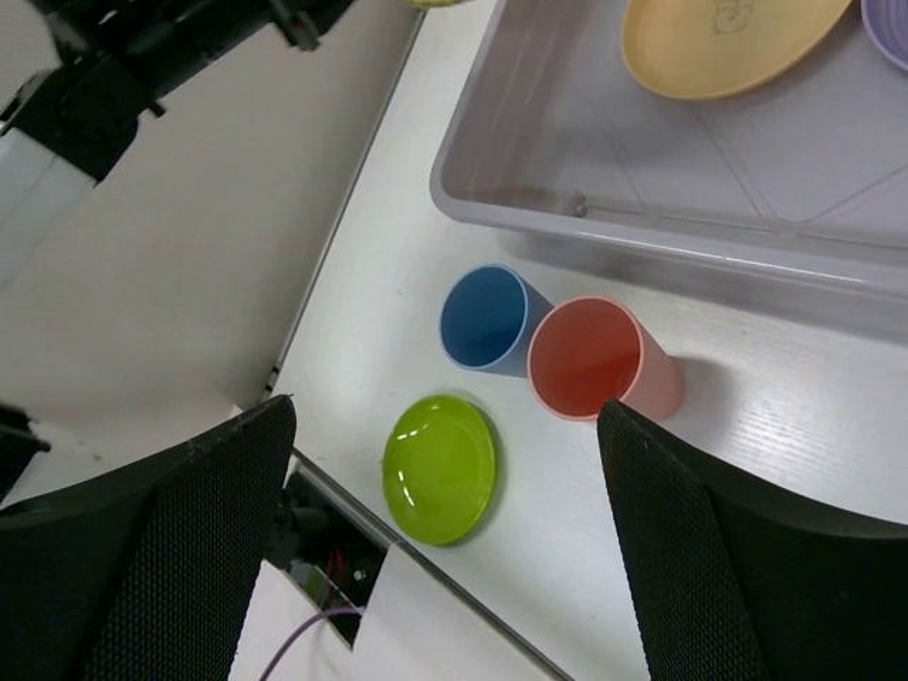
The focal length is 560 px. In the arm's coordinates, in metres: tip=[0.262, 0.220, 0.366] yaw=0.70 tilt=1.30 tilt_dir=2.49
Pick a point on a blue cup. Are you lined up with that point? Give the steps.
Blue cup: pixel (493, 312)
Spot straight below the gripper: (754, 491)
Error right in the picture ≈ -0.169 m
Error up in the picture ≈ 0.154 m
Picture right, in the arm's axes = (cos(yaw), sin(yaw)) = (cos(0.70), sin(0.70)) = (0.765, 0.644)
Picture up, in the arm's axes = (-sin(yaw), cos(yaw)) = (-0.644, 0.765)
Move = error right · picture right + error up · picture up = -0.169 · (0.765, 0.644) + 0.154 · (-0.644, 0.765) = (-0.228, 0.009) m
New position = tip + move = (0.262, 0.220) + (-0.228, 0.009) = (0.034, 0.229) m
Length of the move = √((-0.228)² + 0.009²) = 0.228 m
Lined up (within 0.02 m)? 0.228 ≥ 0.02, so no
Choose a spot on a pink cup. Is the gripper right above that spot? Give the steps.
Pink cup: pixel (593, 355)
Spot straight below the gripper: (754, 491)
Error right in the picture ≈ -0.089 m
Error up in the picture ≈ 0.106 m
Picture right, in the arm's axes = (cos(yaw), sin(yaw)) = (cos(0.70), sin(0.70)) = (0.765, 0.644)
Picture up, in the arm's axes = (-sin(yaw), cos(yaw)) = (-0.644, 0.765)
Move = error right · picture right + error up · picture up = -0.089 · (0.765, 0.644) + 0.106 · (-0.644, 0.765) = (-0.136, 0.024) m
New position = tip + move = (0.262, 0.220) + (-0.136, 0.024) = (0.126, 0.244) m
Length of the move = √((-0.136)² + 0.024²) = 0.138 m
Lined up (within 0.02 m)? 0.138 ≥ 0.02, so no
